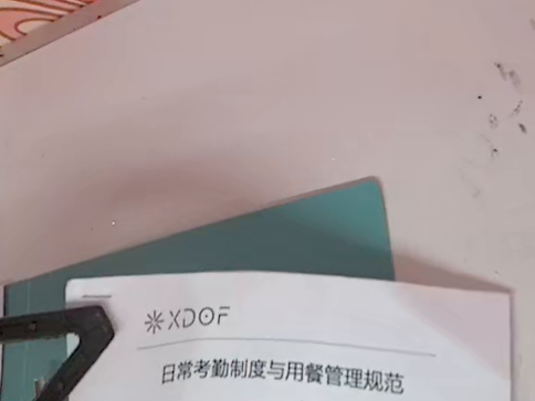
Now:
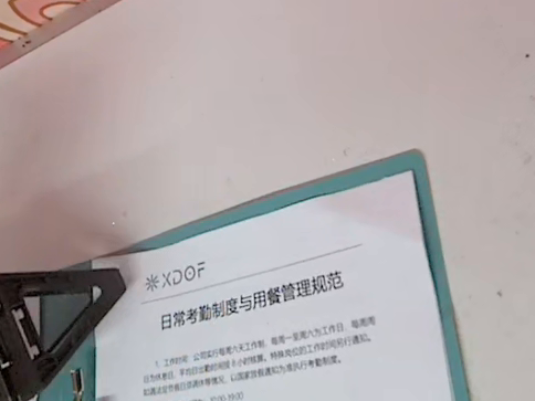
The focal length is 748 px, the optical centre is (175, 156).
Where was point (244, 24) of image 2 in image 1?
[216, 51]
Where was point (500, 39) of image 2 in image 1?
[455, 79]
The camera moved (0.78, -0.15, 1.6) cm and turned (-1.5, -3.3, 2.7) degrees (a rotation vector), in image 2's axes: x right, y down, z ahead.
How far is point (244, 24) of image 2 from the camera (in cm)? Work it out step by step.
In image 1: (216, 51)
Lens distortion: small, but non-square pixels can throw off triangulation
Estimated depth ≈ 48.9 cm
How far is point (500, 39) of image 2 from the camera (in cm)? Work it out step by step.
In image 1: (455, 79)
Lens distortion: small, but non-square pixels can throw off triangulation
Estimated depth ≈ 37.4 cm
